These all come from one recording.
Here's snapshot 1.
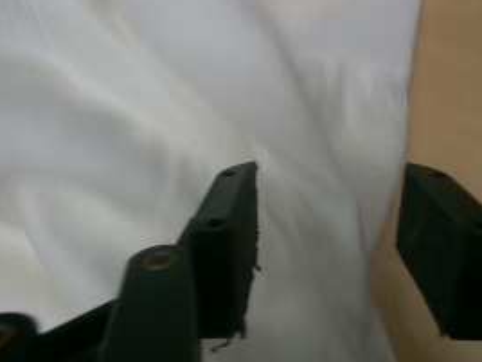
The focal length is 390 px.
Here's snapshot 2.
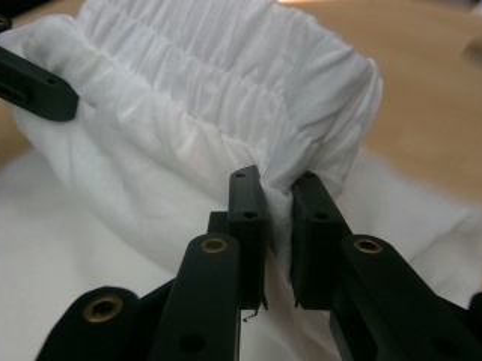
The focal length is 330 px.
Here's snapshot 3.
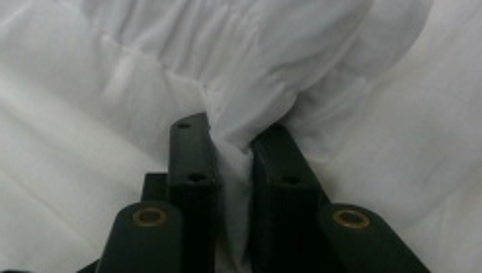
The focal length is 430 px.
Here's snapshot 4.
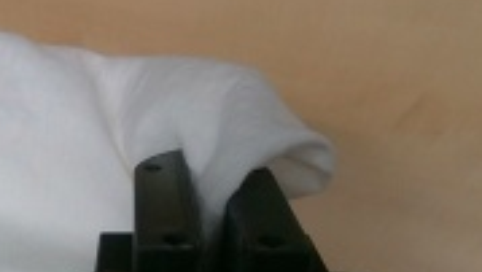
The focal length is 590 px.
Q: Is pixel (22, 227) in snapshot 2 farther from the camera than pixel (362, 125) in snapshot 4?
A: yes
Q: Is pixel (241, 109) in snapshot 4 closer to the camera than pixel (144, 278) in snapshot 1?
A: no
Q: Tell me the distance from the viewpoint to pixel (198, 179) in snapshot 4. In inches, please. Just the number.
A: 3.8
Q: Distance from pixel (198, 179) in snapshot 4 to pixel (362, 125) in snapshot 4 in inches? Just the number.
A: 3.2
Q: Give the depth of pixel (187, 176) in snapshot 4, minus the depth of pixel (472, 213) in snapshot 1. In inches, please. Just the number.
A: 0.9
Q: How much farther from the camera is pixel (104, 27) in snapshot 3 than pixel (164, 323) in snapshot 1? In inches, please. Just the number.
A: 2.2
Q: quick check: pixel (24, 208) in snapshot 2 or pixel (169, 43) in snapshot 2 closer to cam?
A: pixel (169, 43) in snapshot 2
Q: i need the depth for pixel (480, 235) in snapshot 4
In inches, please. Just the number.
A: 5.9
